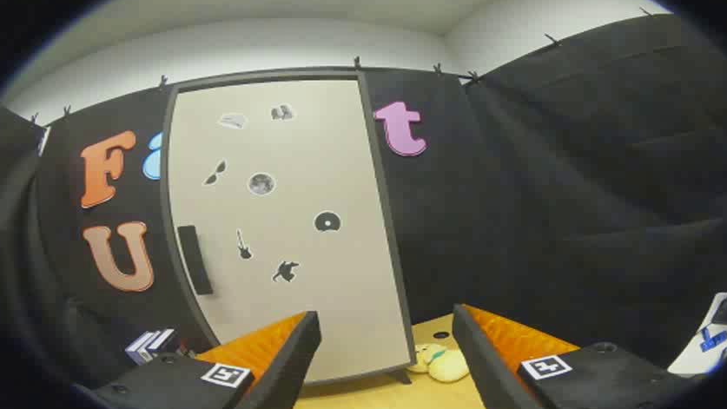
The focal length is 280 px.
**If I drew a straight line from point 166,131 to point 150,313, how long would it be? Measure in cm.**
My estimate is 89.9 centimeters.

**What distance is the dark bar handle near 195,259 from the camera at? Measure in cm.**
It's about 43.7 centimeters away.

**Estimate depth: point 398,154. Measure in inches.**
Its depth is about 48.4 inches.

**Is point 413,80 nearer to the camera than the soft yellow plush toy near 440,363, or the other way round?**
The closer one is the soft yellow plush toy near 440,363.

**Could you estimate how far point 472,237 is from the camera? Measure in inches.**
About 50.4 inches.

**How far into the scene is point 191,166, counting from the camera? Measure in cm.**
Looks like 45.3 centimeters.

